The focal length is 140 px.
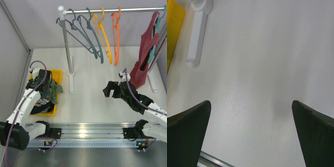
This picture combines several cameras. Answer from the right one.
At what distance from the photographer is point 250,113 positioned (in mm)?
313

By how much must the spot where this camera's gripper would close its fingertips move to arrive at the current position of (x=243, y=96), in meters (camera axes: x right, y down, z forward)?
(-0.016, 0.010, 0.177)

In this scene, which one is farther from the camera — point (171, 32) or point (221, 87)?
point (171, 32)

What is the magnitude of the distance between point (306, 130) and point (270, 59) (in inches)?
8.71

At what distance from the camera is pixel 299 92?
0.909ft

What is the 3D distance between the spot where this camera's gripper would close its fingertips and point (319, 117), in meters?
0.072

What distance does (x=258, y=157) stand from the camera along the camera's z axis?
0.294 metres

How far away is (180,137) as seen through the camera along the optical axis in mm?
88

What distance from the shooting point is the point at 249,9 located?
35.1 centimetres

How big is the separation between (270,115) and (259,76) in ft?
0.299

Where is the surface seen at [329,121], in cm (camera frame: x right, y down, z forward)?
(5.3, 2.5, 8.9)

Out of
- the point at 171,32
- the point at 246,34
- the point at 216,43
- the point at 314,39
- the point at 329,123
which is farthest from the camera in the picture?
the point at 171,32

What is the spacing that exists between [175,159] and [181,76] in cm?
37.7

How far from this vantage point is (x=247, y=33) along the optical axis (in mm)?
344

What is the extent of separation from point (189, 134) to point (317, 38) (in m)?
0.285

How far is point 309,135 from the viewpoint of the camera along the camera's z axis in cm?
10.5

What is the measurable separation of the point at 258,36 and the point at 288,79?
0.430 feet

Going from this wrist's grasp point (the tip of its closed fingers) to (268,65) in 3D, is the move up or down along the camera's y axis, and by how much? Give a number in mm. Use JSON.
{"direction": "up", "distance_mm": 64}

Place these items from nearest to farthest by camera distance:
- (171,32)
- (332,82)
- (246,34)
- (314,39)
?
(332,82) < (314,39) < (246,34) < (171,32)

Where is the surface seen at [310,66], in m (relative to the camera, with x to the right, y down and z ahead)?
(0.122, -0.035, 0.275)

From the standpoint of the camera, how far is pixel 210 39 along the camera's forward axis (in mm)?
389

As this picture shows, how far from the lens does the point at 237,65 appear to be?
34.4 centimetres

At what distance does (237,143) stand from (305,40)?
0.910ft

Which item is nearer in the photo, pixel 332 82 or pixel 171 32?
pixel 332 82

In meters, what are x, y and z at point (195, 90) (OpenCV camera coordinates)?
(-0.155, 0.019, 0.388)

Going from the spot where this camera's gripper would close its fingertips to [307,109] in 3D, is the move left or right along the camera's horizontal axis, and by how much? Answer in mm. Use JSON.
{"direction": "right", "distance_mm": 48}

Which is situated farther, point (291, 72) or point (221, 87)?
point (221, 87)
